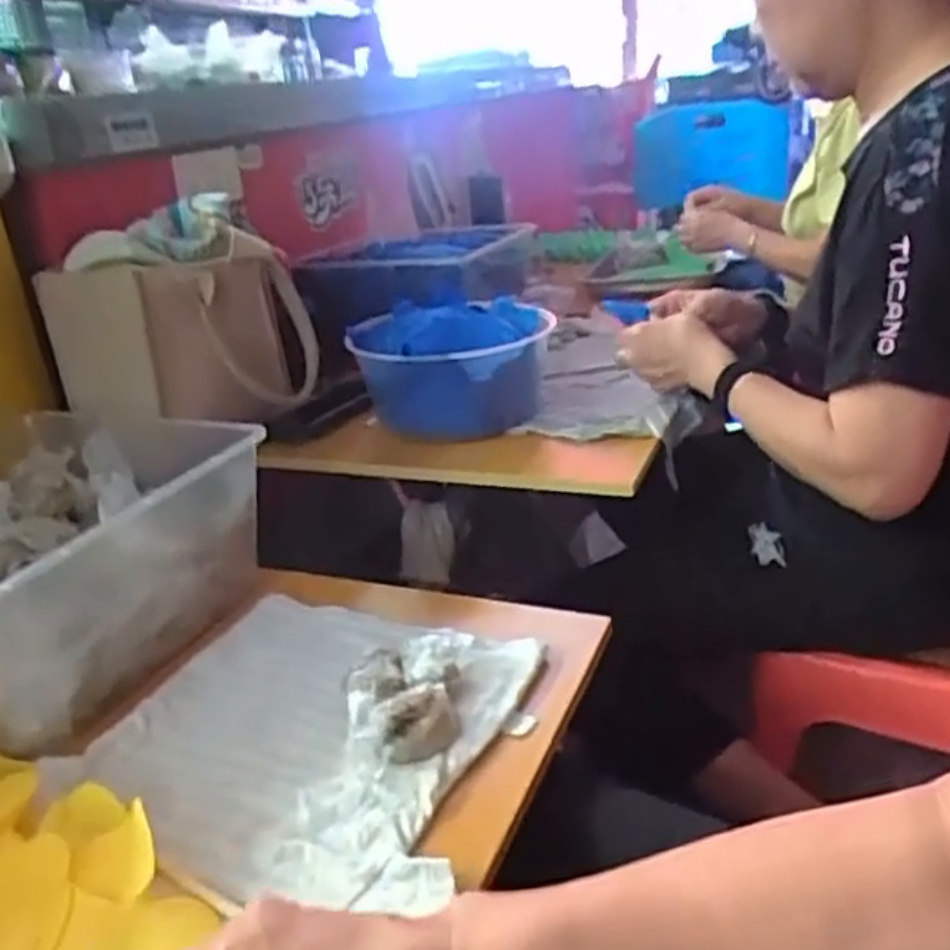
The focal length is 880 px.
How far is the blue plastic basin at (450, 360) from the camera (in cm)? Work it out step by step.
Edge pixels: (345, 342), (556, 324)
Real size ≈ 23.5 cm
Apparent size = √((556 - 345)² + (342 - 324)²) = 212 px
Distance from the camera = focal length × real size / apparent size = 880 × 23.5 / 212 = 97.5 cm
